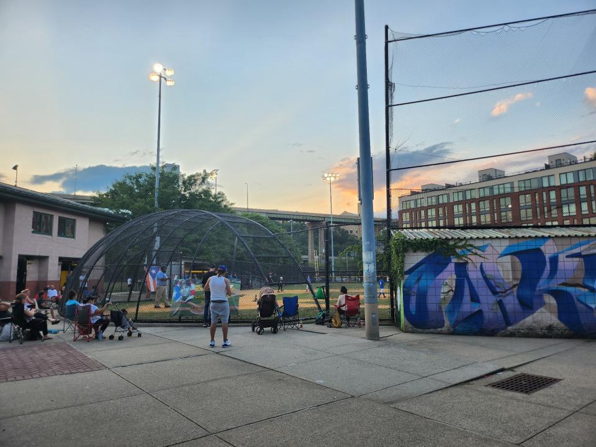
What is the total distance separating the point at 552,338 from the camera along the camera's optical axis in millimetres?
9500

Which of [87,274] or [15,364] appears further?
[87,274]

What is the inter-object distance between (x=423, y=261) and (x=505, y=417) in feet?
19.8

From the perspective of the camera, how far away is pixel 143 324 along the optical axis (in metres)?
12.3

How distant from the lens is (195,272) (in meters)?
20.6

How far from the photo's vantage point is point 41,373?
21.7 ft

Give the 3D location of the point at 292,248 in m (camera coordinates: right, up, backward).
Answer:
(-0.62, -2.63, -41.34)

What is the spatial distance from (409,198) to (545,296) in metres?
4.18

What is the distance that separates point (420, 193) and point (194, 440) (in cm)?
937

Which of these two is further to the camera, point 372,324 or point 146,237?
point 146,237

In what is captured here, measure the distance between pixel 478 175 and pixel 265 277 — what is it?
22.5 ft

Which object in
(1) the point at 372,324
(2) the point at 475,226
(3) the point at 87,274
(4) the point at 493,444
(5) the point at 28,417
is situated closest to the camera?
(4) the point at 493,444

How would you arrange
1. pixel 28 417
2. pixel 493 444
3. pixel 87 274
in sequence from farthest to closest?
pixel 87 274, pixel 28 417, pixel 493 444

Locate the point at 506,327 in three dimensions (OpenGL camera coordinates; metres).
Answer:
(5.17, -2.58, -9.80)

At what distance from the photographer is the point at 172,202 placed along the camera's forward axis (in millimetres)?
30000

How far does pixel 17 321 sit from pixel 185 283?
4737 mm

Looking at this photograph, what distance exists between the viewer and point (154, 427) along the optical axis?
427 centimetres

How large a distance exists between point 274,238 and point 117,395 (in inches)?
346

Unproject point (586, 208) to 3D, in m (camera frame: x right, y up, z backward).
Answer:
(7.71, 0.39, -10.57)

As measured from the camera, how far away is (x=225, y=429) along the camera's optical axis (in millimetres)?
4211

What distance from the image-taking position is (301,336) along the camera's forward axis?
983cm

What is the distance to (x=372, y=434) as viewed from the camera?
13.3 ft

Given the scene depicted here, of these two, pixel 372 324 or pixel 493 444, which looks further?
pixel 372 324
